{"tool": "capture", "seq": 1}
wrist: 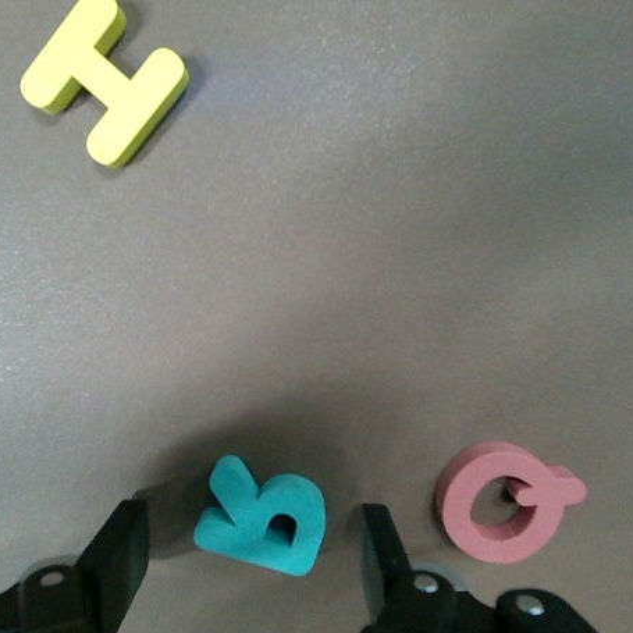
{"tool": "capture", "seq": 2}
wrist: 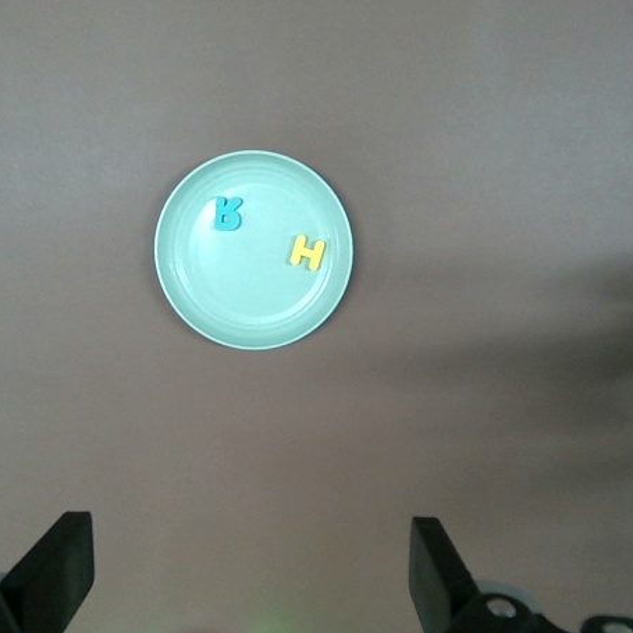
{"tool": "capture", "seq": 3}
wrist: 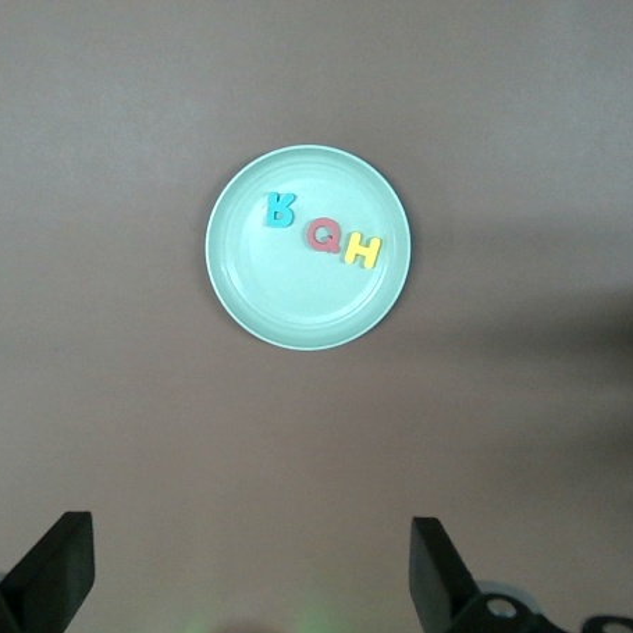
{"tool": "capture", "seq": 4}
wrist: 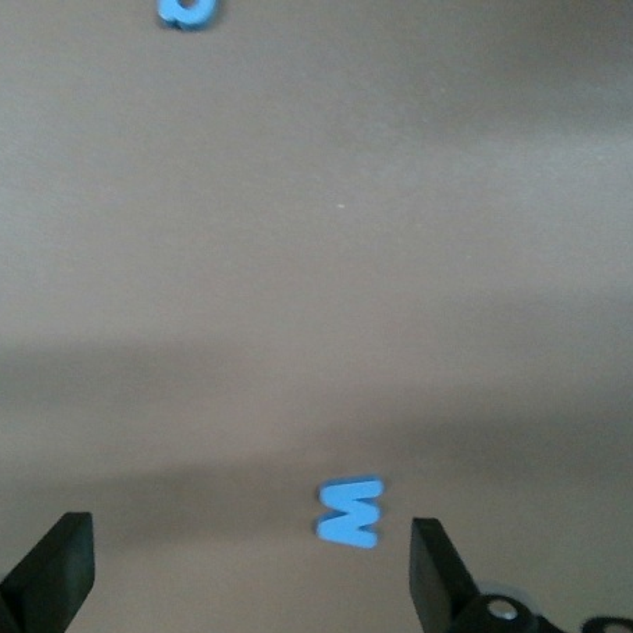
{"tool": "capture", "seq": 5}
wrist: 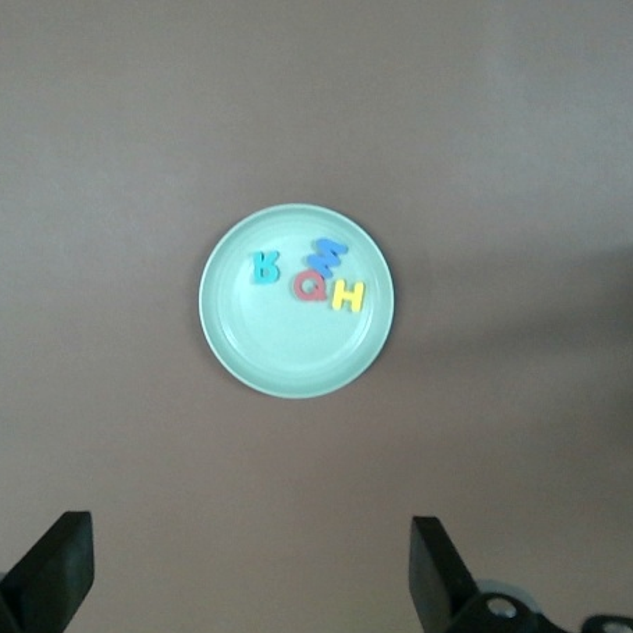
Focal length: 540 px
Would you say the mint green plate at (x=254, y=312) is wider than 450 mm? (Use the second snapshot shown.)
No

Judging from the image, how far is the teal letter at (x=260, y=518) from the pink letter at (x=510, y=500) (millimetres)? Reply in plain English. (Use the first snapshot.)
The 3D distance between the teal letter at (x=260, y=518) and the pink letter at (x=510, y=500) comes to 70 mm.

